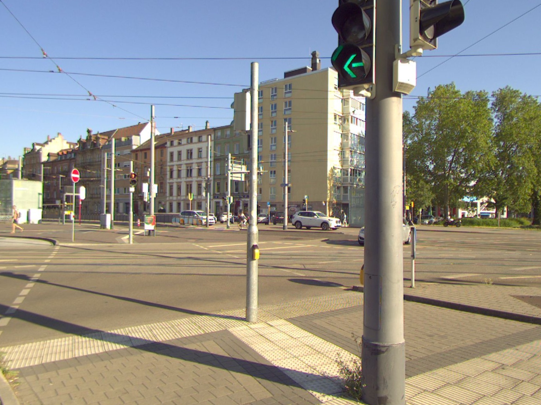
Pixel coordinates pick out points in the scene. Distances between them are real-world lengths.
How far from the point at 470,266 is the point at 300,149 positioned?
5347 centimetres

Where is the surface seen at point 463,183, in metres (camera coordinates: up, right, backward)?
(2.76, 29.09, -60.95)

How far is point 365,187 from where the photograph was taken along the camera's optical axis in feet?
10.0

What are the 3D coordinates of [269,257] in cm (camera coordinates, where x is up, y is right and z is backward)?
(-167, -3, -1267)

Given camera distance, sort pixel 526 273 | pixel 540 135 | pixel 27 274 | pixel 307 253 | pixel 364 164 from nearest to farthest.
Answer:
pixel 364 164, pixel 27 274, pixel 526 273, pixel 307 253, pixel 540 135

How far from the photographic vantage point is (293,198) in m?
64.5

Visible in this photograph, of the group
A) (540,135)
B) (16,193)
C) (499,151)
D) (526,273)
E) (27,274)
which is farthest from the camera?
(499,151)

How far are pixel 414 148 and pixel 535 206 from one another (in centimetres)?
2458

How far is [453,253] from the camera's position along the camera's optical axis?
48.4ft

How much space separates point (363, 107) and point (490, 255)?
1366 cm

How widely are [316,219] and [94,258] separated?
1038 inches

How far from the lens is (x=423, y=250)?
15.8 metres

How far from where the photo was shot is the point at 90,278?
339 inches

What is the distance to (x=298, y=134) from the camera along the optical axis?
64.2 meters

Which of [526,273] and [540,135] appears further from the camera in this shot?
[540,135]

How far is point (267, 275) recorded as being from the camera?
368 inches

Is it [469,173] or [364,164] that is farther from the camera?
[469,173]

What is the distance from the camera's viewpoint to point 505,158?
214 ft

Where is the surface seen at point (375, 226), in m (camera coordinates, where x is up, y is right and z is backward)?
(-0.17, 0.80, -3.06)

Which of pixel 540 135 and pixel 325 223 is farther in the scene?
pixel 540 135

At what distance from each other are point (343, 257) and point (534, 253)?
7836 mm

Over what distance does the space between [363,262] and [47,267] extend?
9.37m

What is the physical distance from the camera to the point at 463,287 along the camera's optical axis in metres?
7.44
